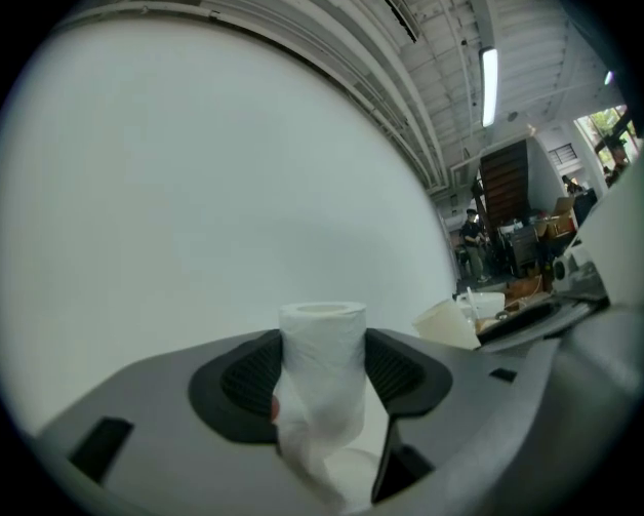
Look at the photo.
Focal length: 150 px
[INFO] closer: the spot at pixel (421,298) or the spot at pixel (337,123): the spot at pixel (337,123)
[INFO] lens-to-spot at pixel (332,346) distance: 0.081 meters
[INFO] d(the spot at pixel (268,204), the spot at pixel (331,287)): 0.169 meters
[INFO] direct distance the spot at pixel (290,340)–the spot at pixel (337,123): 0.741 meters
[INFO] z offset the spot at pixel (331,287) from the spot at pixel (405,363): 0.208 meters
[INFO] distance camera to the spot at pixel (268,204): 0.216 meters
[INFO] estimated 3D distance, the spot at pixel (405,363) to the spot at pixel (421,298): 0.742 meters
[INFO] the spot at pixel (290,340) observed depth: 0.086 meters
